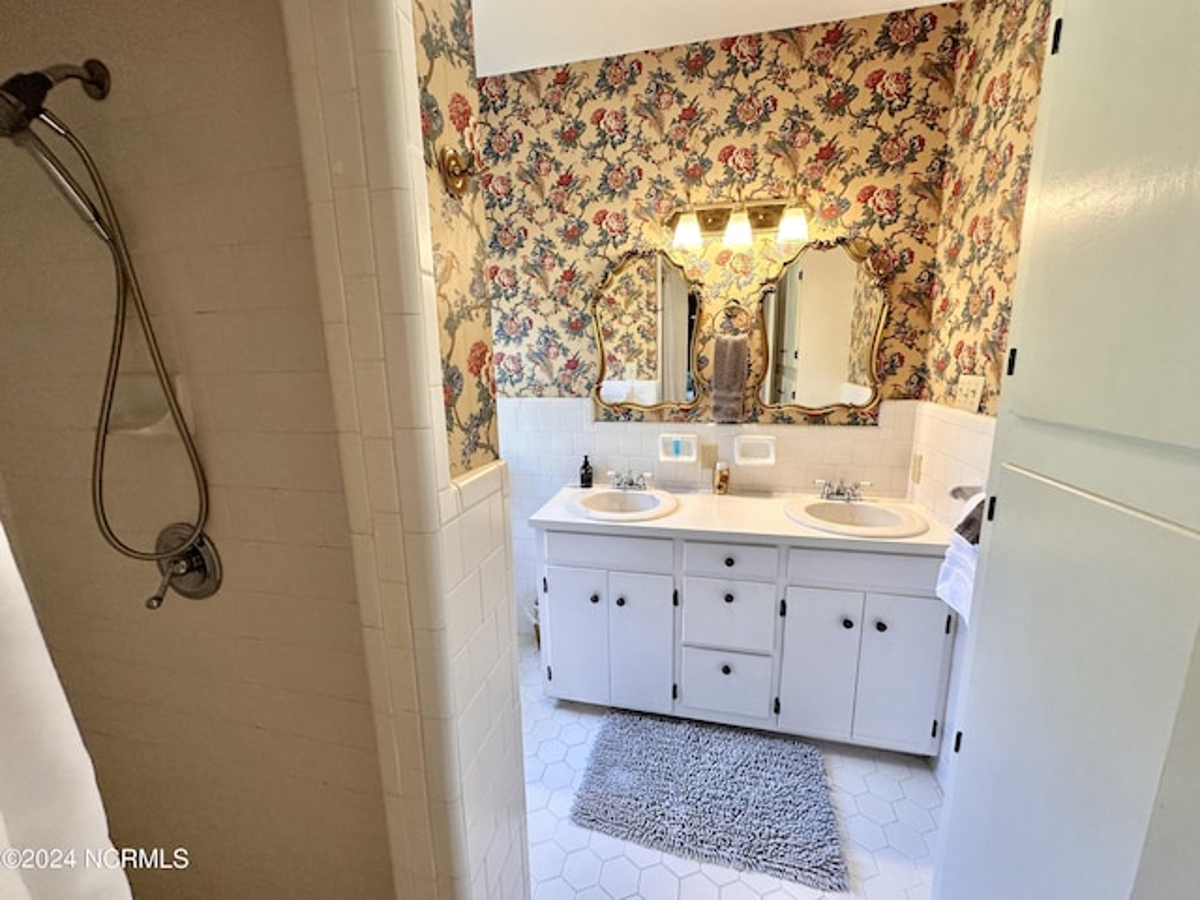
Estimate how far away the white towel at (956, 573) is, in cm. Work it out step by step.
Edge pixels: (954, 533), (967, 624)
Real size ≈ 26.0 cm
Size in pixels = √((967 − 954)² + (624 − 533)²) = 92 px
Focal length ≈ 490 px
Depth = focal length × real size / size in pixels = 490 × 26.0 / 92 = 138.5 cm
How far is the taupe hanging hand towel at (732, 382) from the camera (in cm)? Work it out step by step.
Edge pixels: (733, 329), (726, 423)
Real size ≈ 41.7 cm
Size in pixels = √((733 − 726)² + (423 − 329)²) = 94 px
Depth = focal length × real size / size in pixels = 490 × 41.7 / 94 = 217.4 cm
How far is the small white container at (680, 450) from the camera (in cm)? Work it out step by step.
Edge pixels: (658, 448), (698, 448)
Real size ≈ 18.4 cm
Size in pixels = 698 − 658 = 40 px
Depth = focal length × real size / size in pixels = 490 × 18.4 / 40 = 225.4 cm
